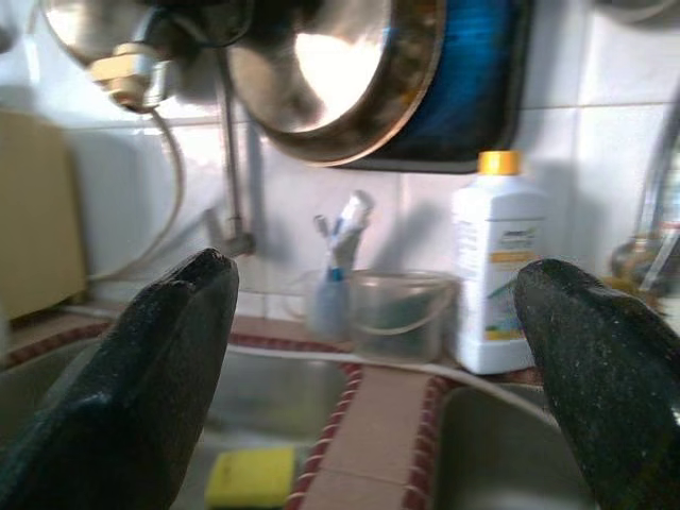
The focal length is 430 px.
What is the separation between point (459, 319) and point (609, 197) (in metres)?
0.219

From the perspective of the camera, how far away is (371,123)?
0.471 metres

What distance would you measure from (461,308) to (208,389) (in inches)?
16.22

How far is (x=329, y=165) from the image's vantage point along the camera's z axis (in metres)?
0.529

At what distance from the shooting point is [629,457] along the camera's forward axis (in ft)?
0.206

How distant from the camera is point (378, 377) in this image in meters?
0.450

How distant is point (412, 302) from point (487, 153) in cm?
17.3

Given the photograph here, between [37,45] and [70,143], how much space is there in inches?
6.19

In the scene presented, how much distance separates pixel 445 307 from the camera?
0.454 m

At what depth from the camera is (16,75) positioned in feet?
2.250

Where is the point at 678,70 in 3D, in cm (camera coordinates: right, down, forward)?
(35.2, -18.5, 44.5)

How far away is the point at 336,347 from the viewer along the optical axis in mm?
522

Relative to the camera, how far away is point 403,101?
453 millimetres

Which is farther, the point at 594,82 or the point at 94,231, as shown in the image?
the point at 94,231

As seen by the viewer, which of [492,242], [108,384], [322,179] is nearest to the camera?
[108,384]

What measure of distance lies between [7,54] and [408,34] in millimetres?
661

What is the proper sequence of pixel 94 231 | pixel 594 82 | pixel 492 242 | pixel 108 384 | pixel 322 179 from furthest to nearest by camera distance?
pixel 94 231, pixel 322 179, pixel 594 82, pixel 492 242, pixel 108 384

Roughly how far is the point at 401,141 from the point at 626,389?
0.447 metres

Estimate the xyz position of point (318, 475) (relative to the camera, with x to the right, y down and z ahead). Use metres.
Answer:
(-0.016, 0.167, 0.312)

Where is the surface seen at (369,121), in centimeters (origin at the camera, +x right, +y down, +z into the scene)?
(3.2, -13.9, 47.0)

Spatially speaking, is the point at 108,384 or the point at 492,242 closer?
the point at 108,384

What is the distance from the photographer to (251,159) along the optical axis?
59.0 cm

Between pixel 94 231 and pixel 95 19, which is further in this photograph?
pixel 94 231
